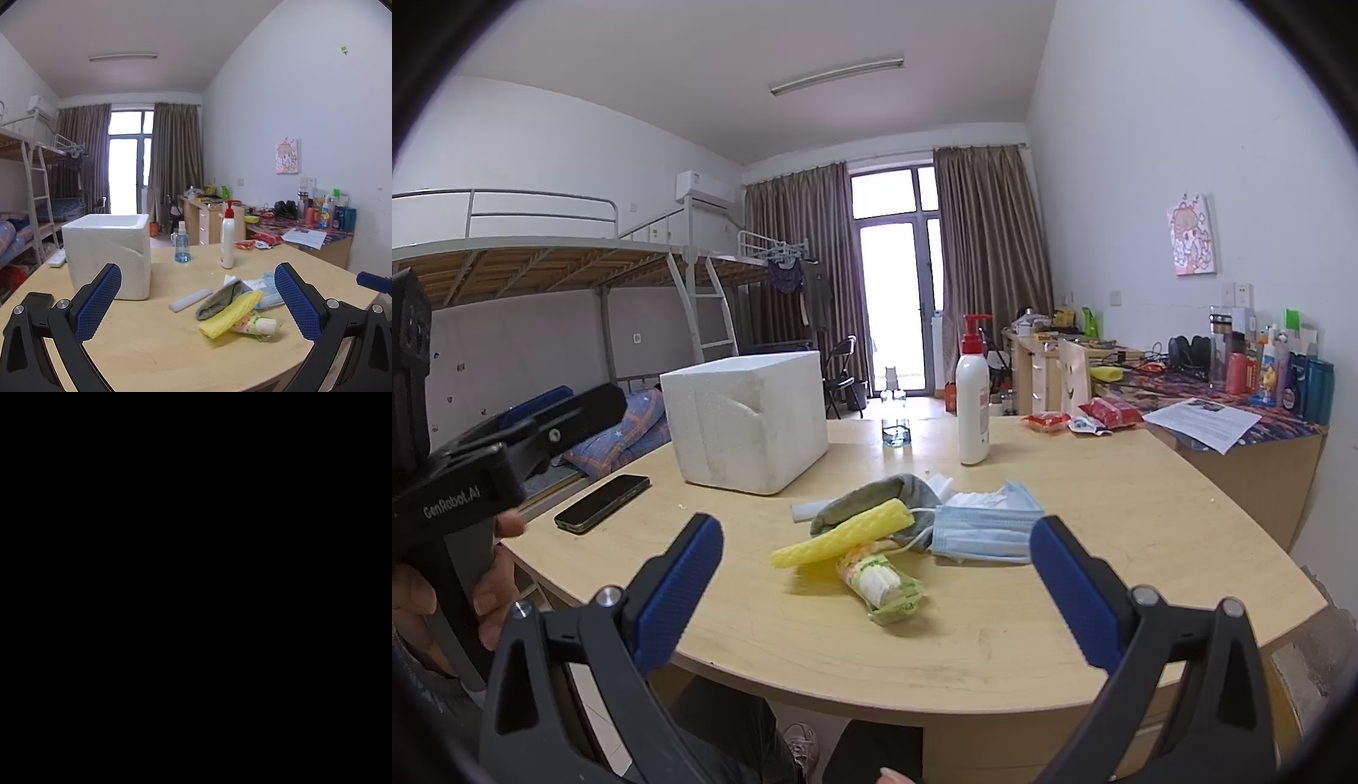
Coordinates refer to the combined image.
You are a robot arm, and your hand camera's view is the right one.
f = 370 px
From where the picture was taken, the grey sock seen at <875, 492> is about 1 foot away.
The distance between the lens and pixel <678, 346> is 10 feet.
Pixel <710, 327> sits 11 feet from the camera.
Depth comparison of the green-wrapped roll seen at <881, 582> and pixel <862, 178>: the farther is pixel <862, 178>.
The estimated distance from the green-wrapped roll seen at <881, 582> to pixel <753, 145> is 15 feet.
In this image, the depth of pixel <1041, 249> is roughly 10 feet.
